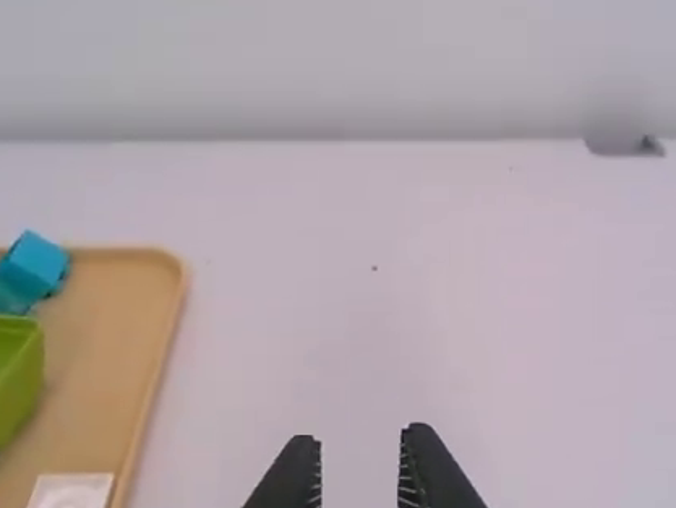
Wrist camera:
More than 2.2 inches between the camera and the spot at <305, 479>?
yep

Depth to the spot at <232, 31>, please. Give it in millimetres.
522 millimetres

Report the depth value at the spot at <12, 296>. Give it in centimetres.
36.6 centimetres

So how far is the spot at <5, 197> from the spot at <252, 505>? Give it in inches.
18.9 inches

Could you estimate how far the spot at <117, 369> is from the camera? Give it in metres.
0.340 metres

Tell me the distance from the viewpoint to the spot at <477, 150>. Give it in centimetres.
53.7 centimetres

